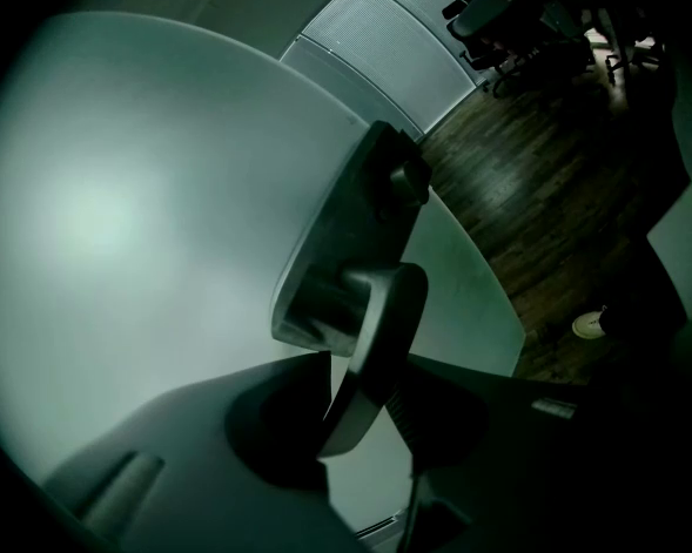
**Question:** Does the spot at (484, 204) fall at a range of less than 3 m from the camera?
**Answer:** Yes

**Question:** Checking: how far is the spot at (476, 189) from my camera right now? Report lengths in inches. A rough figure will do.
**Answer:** Approximately 43 in

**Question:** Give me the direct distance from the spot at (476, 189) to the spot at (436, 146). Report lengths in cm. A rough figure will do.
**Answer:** Approximately 115 cm

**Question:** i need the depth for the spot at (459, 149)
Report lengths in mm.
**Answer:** Approximately 1376 mm

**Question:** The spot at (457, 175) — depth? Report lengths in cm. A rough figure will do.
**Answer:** Approximately 132 cm

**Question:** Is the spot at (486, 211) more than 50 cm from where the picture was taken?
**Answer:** Yes

